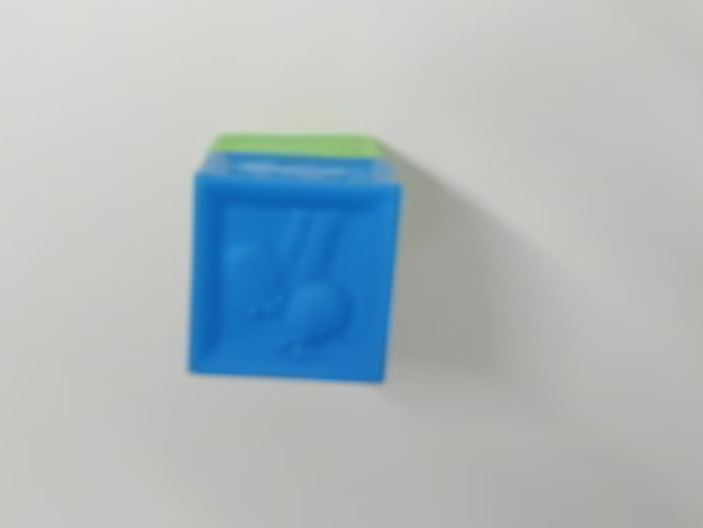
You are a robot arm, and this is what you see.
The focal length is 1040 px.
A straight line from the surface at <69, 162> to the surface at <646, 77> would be 19.7 cm long.
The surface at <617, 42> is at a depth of 35.7 cm.
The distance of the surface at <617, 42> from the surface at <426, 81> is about 6.4 cm.
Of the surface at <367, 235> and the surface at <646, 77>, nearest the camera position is the surface at <367, 235>.
